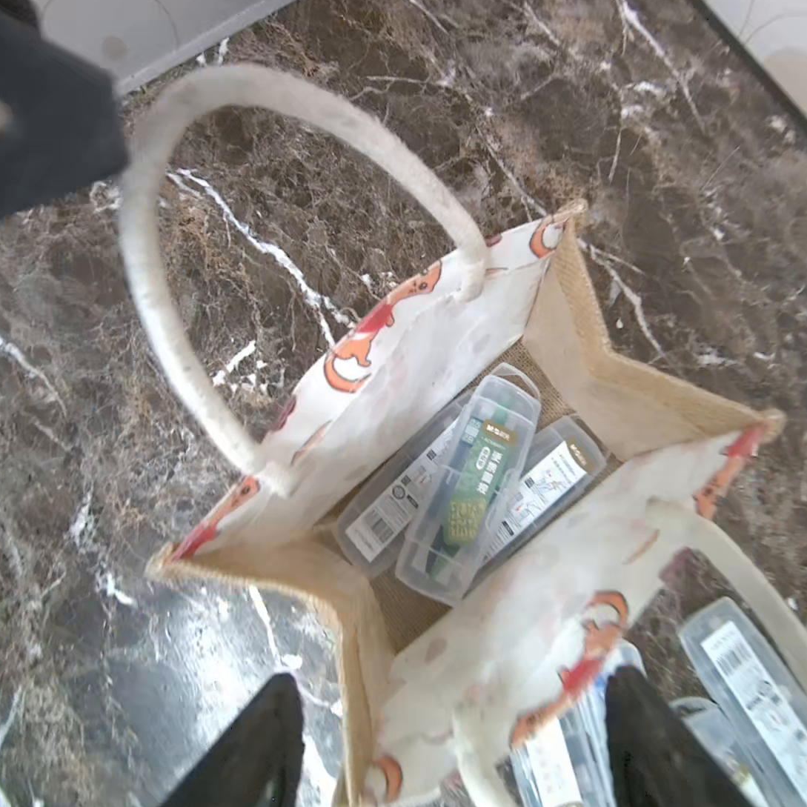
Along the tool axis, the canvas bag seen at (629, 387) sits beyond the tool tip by 14.5 cm.
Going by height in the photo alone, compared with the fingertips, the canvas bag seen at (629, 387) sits higher.
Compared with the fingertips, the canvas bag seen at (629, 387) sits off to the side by 7.8 cm right.
